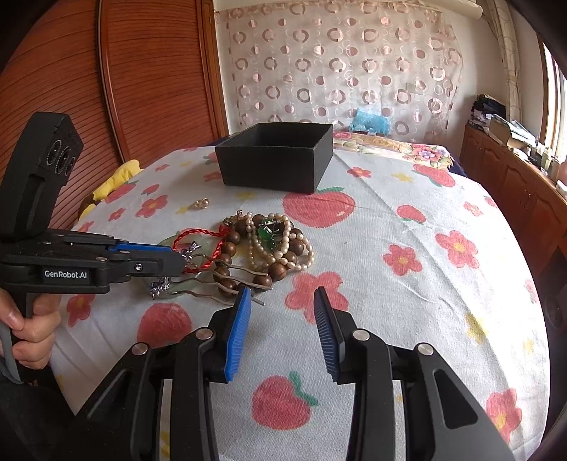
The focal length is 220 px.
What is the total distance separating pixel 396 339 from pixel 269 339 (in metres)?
0.08

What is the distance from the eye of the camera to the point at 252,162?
0.809 feet

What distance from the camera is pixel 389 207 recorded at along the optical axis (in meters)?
0.22

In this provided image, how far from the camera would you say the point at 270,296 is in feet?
0.50

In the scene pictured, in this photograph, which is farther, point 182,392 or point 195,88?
point 195,88

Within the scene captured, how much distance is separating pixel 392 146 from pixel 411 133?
832 mm

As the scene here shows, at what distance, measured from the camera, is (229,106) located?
2034 mm

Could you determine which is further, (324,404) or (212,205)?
(212,205)

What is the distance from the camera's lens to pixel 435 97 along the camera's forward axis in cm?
126.8

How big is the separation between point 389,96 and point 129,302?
2.21 m

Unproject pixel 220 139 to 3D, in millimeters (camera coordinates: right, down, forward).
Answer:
(-404, -643, 1277)

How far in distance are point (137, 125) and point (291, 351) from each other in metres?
1.09

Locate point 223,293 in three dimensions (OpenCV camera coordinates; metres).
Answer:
(-0.044, 0.041, 0.156)

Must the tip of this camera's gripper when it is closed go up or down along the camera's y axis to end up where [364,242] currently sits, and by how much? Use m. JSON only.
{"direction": "up", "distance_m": 0.033}

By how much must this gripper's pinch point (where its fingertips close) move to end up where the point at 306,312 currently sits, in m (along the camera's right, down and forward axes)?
(0.015, 0.013, 0.012)

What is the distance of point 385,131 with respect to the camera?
64.24 inches

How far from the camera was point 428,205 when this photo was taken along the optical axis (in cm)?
22.0

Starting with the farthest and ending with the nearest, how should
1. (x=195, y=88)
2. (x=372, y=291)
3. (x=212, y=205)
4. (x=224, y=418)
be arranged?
(x=195, y=88)
(x=212, y=205)
(x=372, y=291)
(x=224, y=418)

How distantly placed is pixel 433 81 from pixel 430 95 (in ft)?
0.49

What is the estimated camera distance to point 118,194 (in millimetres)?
332

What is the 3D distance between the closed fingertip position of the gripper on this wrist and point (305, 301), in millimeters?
25

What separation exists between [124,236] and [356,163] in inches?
13.68

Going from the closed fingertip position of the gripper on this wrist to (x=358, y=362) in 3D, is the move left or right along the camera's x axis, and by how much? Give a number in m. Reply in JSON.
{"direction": "right", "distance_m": 0.026}

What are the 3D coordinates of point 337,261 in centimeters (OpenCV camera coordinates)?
(4.4, 1.8, 17.2)

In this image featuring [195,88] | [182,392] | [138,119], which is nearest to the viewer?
[182,392]

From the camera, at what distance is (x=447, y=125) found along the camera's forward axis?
138.3cm
